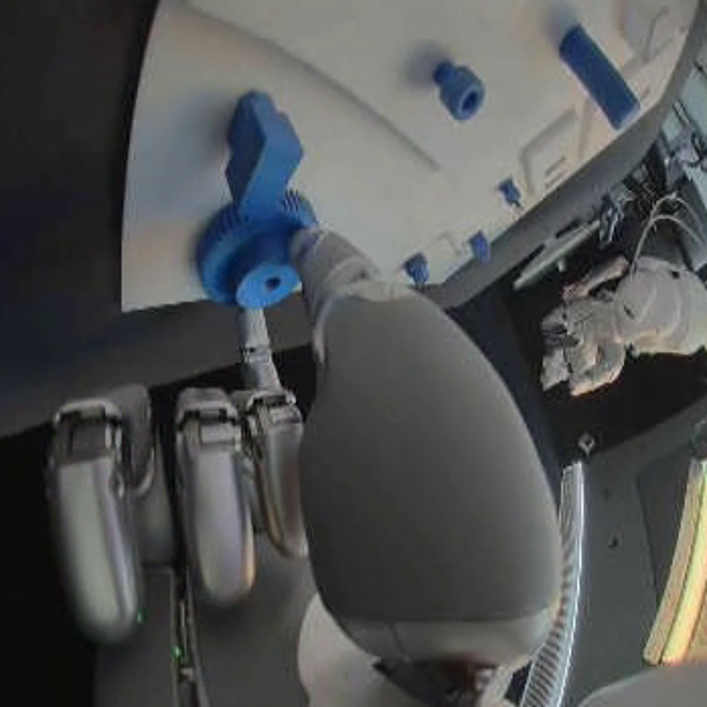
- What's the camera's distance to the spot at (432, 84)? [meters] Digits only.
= 0.077
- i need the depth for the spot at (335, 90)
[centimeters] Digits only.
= 7.6
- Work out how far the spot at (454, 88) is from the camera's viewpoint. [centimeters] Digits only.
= 6.8
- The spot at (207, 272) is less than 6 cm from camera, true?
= no
